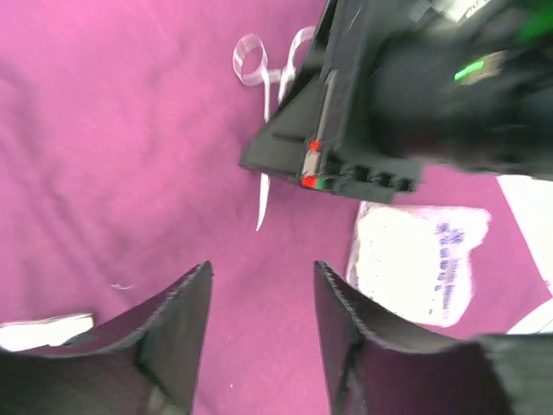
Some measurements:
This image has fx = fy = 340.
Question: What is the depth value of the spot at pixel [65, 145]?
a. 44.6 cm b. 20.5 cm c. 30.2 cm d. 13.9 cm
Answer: b.

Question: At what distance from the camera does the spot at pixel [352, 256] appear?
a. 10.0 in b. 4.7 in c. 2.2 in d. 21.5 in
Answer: a.

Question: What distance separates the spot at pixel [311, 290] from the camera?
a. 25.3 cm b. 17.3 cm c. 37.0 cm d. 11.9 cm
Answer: a.

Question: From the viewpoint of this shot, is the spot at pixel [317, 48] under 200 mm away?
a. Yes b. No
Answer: a.

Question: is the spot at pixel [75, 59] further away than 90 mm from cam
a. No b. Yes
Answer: b.

